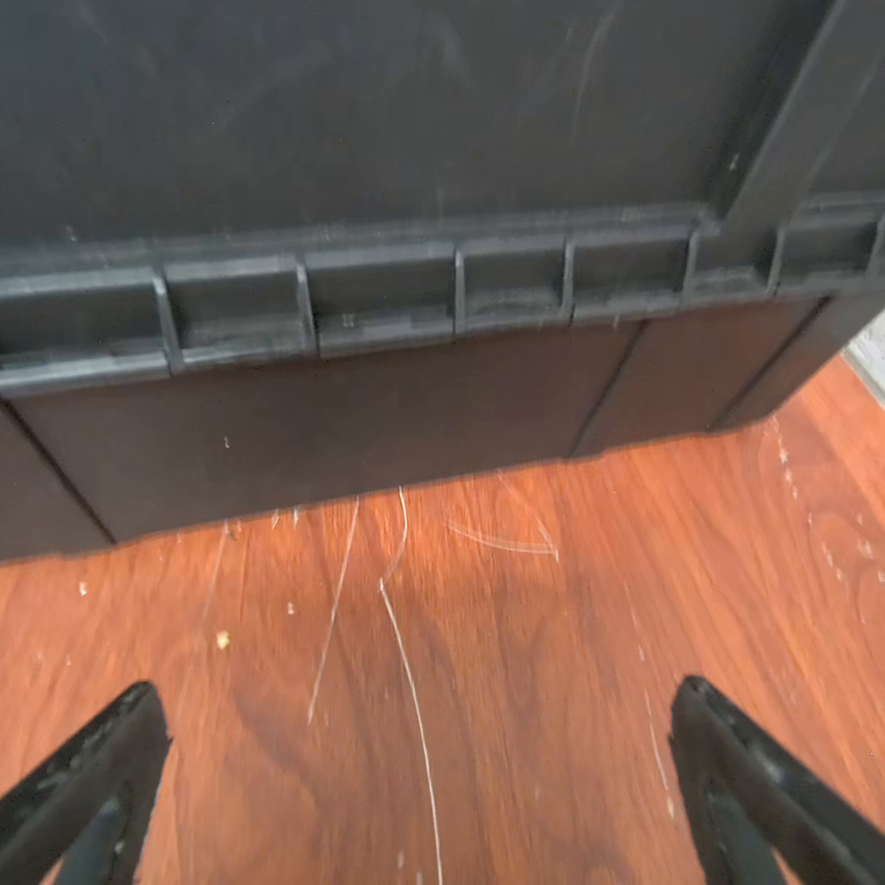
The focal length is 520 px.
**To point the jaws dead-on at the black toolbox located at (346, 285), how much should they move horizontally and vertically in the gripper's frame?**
left 0.7in; up 2.5in

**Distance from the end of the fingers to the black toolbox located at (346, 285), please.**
approx. 3.1in

